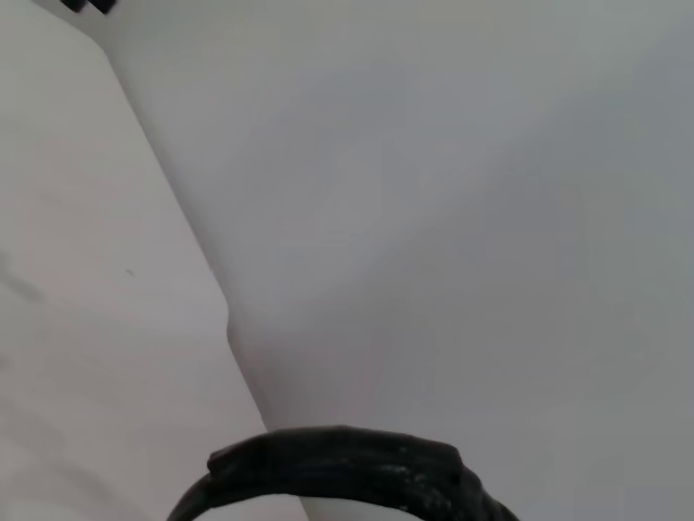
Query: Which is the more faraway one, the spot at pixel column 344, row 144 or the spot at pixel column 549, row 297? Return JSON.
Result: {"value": "spot at pixel column 344, row 144"}
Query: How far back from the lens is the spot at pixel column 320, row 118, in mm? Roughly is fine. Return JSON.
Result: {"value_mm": 576}
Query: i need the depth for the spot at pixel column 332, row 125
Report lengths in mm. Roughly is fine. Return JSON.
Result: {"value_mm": 566}
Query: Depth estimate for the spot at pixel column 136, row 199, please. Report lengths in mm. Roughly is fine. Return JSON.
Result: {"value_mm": 587}
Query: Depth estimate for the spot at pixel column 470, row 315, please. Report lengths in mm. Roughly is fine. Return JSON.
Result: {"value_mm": 456}
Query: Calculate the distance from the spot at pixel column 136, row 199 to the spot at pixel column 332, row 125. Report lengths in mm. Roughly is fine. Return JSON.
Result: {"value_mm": 187}
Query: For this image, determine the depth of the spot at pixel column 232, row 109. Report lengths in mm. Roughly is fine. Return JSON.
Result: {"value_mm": 645}
